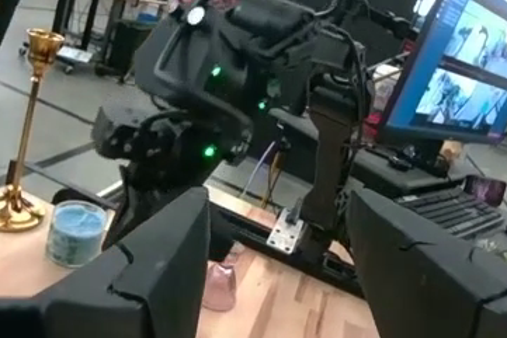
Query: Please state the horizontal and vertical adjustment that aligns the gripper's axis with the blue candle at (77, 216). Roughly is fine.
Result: left 17cm and down 18cm
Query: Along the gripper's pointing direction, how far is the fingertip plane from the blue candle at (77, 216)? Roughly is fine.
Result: ~29cm
